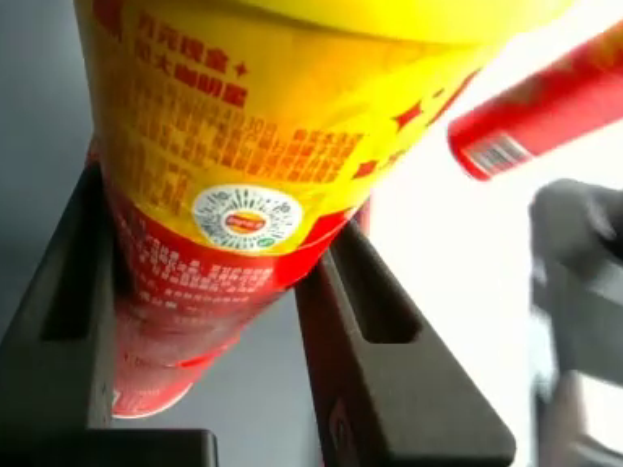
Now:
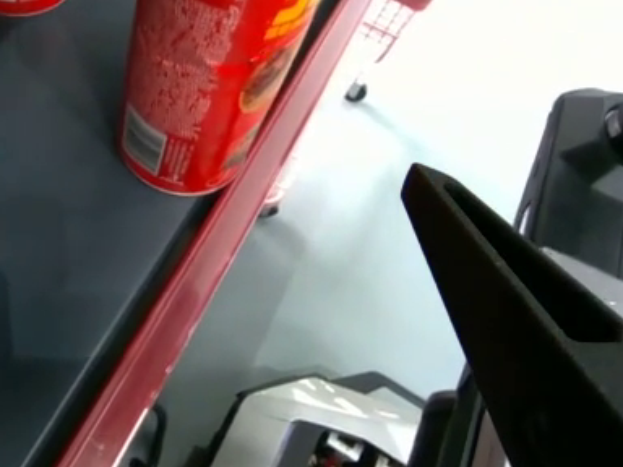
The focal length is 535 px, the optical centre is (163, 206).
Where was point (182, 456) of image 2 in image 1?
out of view
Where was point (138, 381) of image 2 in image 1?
out of view
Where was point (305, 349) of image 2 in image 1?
hidden
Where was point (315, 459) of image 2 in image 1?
out of view
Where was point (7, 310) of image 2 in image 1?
out of view
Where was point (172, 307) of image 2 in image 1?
out of view
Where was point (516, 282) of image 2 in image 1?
on the gripper
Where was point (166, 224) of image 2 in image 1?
out of view
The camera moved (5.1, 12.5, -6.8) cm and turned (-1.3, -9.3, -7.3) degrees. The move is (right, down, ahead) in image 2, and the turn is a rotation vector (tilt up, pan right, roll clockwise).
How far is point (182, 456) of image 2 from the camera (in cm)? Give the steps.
Same point in image 1: out of view, so can't triangulate
Estimated depth ≈ 102.3 cm
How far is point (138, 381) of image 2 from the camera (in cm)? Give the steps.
Same point in image 1: out of view, so can't triangulate
Estimated depth ≈ 22.7 cm
